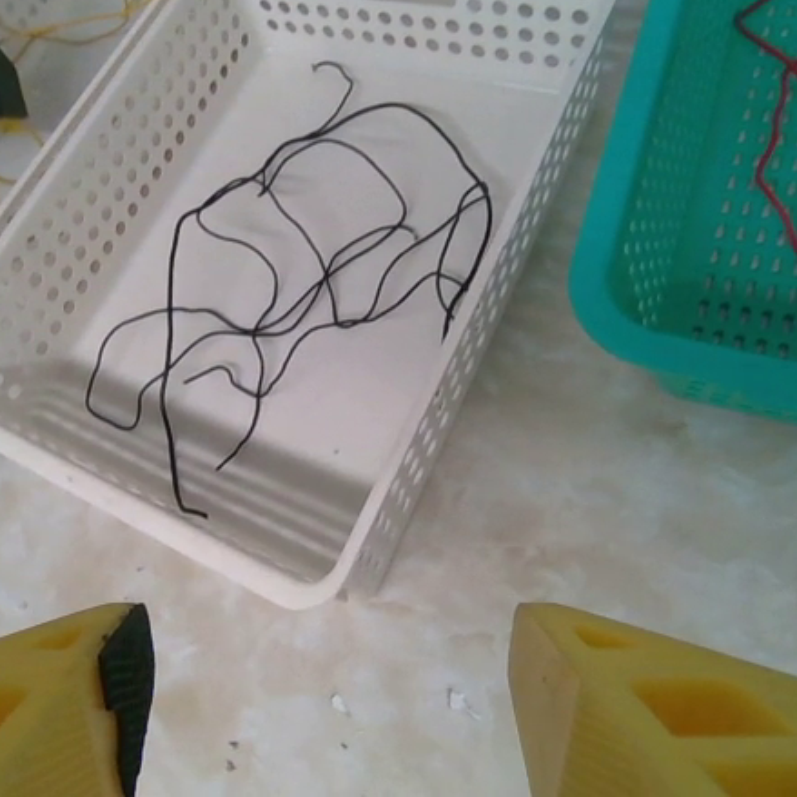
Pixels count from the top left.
[request] what sideways move puts the gripper in line with the teal basket at (690, 284)? A rough figure will do. Tell me briefly.
[reply] Probably 18 cm right.
[request] How far are the pincers' tips from the outer white basket at (311, 511)? A rough figure will do. Answer in a sentence.
[reply] It measures 26 cm.
[request] Looking at this photo, what's the depth of the teal basket at (690, 284)? A rough figure will do. Tell me briefly.
[reply] 34 cm.
